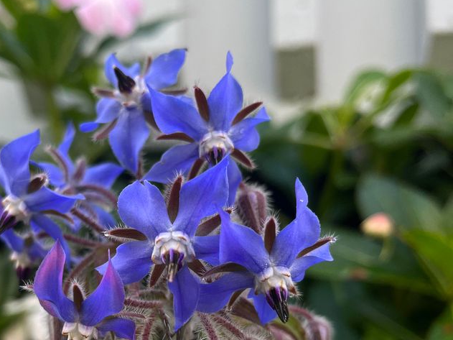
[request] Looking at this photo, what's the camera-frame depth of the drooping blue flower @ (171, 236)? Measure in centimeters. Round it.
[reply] ~16 cm.
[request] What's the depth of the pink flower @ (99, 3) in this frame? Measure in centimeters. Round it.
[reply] ~47 cm.
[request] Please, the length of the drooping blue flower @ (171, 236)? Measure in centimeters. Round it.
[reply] ~3 cm.
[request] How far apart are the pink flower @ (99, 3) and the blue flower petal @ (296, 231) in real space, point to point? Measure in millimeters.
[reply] ~339 mm.
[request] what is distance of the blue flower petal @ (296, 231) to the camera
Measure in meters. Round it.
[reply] ~0.16 m.
